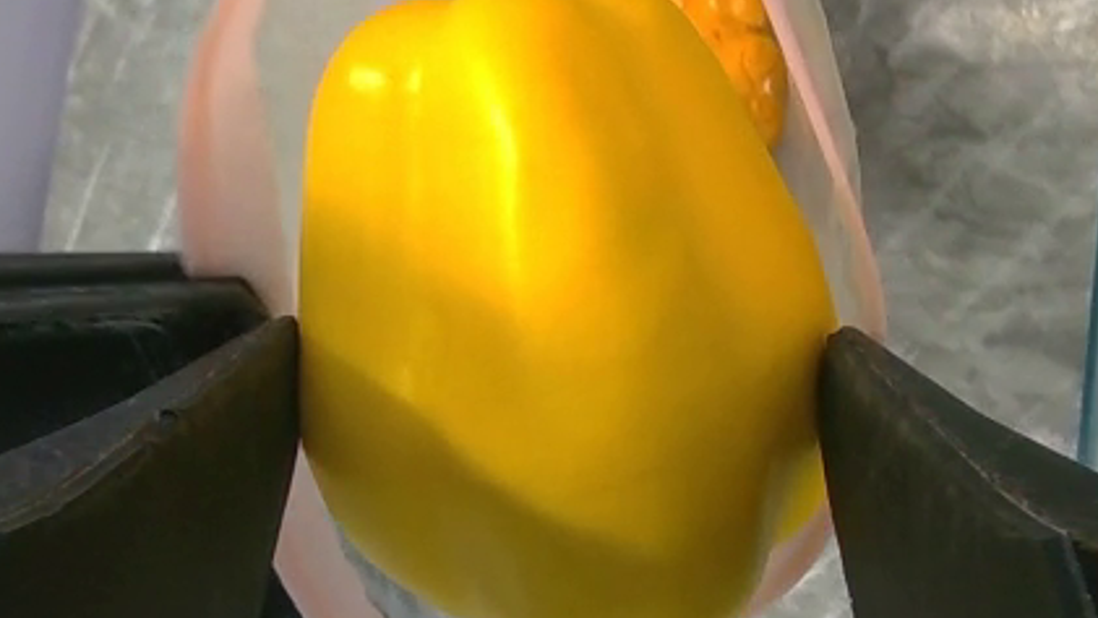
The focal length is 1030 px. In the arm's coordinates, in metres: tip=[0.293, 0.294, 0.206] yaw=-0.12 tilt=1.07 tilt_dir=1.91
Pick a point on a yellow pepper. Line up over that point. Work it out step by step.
Yellow pepper: pixel (569, 314)
Going straight down, the gripper lands at: (557, 351)
Error right in the image ≈ 0.021 m
Error up in the image ≈ 0.008 m
Image right, in the arm's axes = (cos(yaw), sin(yaw)) = (cos(-0.12), sin(-0.12)) = (0.993, -0.120)
Image up, in the arm's axes = (-sin(yaw), cos(yaw)) = (0.120, 0.993)
Move = error right × image right + error up × image up = 0.021 × (0.993, -0.120) + 0.008 × (0.120, 0.993) = (0.022, 0.005) m
Goal = tip + move = (0.293, 0.294) + (0.022, 0.005) = (0.315, 0.299) m
Distance to move = √(0.022² + 0.005²) = 0.023 m
Lined up before moving (within 0.02 m)? 0.023 ≥ 0.02, so no
